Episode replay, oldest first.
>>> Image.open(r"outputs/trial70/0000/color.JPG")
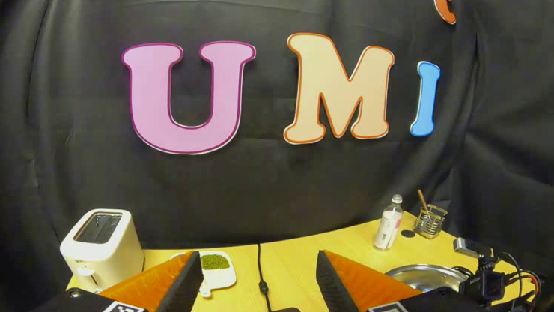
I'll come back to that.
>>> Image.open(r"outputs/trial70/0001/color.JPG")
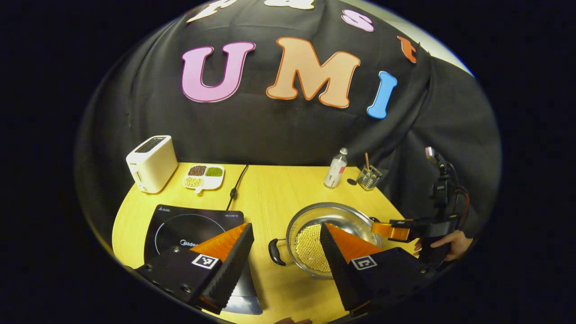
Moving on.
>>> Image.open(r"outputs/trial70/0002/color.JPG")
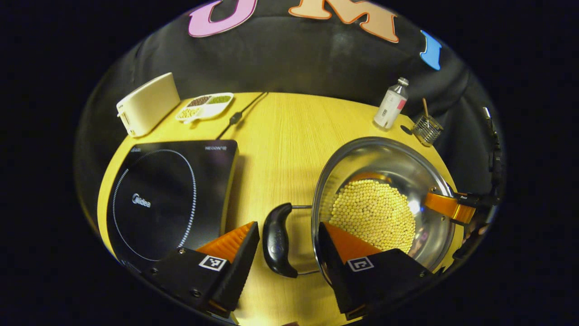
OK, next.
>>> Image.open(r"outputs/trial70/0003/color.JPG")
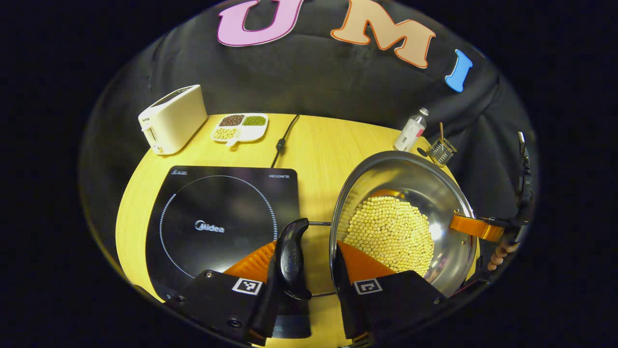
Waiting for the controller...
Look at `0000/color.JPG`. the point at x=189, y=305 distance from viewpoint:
10 cm
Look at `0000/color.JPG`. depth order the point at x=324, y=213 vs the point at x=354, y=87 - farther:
the point at x=324, y=213
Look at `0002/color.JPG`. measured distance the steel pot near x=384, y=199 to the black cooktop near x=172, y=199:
30 cm
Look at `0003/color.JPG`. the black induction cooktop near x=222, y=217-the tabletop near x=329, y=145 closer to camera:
the black induction cooktop
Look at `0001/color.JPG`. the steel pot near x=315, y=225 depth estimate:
36 cm
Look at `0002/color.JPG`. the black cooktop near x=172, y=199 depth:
13 cm
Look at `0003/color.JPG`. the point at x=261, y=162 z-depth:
34 cm
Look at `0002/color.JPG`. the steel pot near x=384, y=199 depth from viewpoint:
19 cm
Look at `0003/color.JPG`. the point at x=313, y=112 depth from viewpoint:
49 cm
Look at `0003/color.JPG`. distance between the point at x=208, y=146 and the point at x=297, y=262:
40 cm
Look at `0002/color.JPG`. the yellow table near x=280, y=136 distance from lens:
28 cm
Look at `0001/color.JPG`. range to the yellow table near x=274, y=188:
51 cm
